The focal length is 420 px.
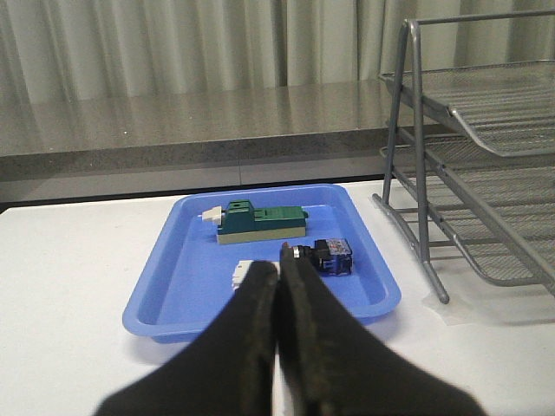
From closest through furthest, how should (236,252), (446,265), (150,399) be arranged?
(150,399)
(446,265)
(236,252)

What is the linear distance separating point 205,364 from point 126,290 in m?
0.462

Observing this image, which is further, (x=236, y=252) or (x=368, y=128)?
(x=368, y=128)

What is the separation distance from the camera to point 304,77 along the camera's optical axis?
1221 millimetres

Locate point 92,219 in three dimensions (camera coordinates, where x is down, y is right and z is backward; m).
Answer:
(0.050, -0.298, -0.685)

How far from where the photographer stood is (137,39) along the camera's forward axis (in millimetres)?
1175

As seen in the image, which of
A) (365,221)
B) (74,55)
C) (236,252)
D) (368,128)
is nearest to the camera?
(236,252)

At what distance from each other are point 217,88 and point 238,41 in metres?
0.145

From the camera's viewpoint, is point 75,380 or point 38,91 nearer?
point 75,380

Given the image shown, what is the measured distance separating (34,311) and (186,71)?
85.5 cm

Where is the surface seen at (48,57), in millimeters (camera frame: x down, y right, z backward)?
(-370, -647, -1210)

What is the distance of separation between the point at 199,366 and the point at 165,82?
1.238m

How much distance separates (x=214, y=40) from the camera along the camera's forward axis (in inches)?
45.93

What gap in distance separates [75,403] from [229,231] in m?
0.266

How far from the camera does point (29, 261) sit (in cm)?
57.5

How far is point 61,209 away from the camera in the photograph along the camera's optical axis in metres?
0.736

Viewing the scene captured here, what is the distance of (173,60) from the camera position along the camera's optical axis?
1.173 m

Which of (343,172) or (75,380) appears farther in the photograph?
(343,172)

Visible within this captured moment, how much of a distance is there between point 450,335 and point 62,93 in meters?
1.237

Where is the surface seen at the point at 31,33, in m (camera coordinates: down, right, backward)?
(-0.426, -0.676, -1.174)

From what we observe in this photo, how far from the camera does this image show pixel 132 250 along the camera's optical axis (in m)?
0.583

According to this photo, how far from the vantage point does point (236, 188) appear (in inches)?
30.45

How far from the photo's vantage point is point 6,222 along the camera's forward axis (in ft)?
2.299
